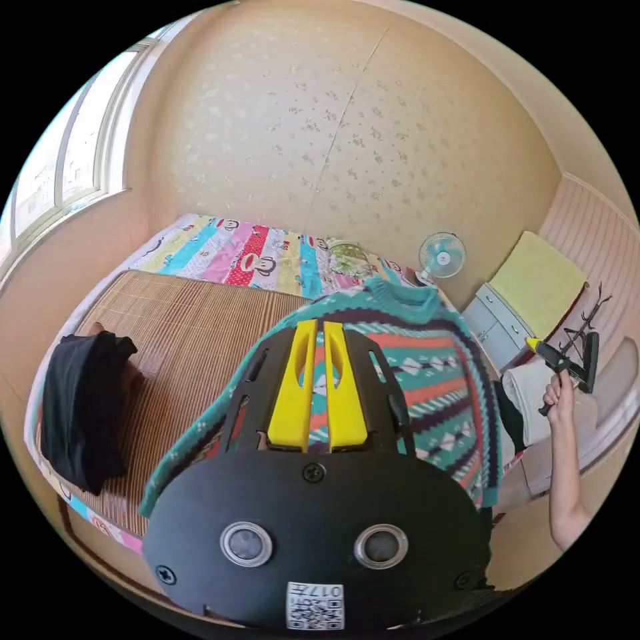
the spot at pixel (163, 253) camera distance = 84.9 cm
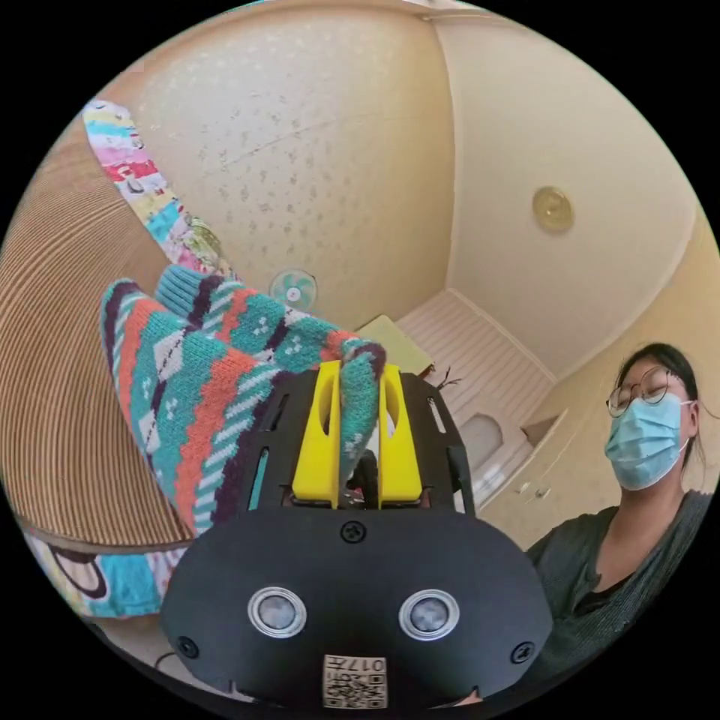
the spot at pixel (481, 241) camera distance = 240.5 cm
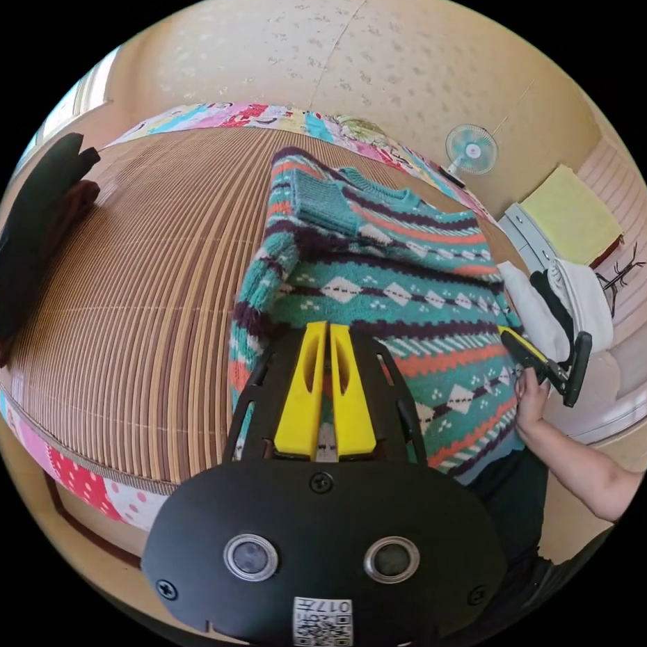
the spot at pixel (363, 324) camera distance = 21.9 cm
